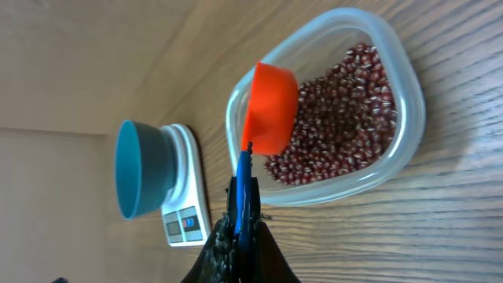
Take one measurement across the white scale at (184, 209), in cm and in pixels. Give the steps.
Real size ≈ 21.0 cm
Edges: (170, 125), (190, 245)
Apparent size = √((190 − 170)² + (245 − 125)²) = 122 px
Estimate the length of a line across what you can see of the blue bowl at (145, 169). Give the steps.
Real size ≈ 14.1 cm
Edges: (145, 124), (145, 213)
Apparent size = 213 − 124 = 89 px
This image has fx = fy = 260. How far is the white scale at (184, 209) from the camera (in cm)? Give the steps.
Distance from the camera = focal length × real size / apparent size = 260 × 21.0 / 122 = 44.8 cm
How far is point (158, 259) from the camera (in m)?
0.582
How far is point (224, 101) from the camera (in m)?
0.392
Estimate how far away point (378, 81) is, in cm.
18.0
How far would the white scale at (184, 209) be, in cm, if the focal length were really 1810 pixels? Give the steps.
Distance from the camera = focal length × real size / apparent size = 1810 × 21.0 / 122 = 311.6 cm
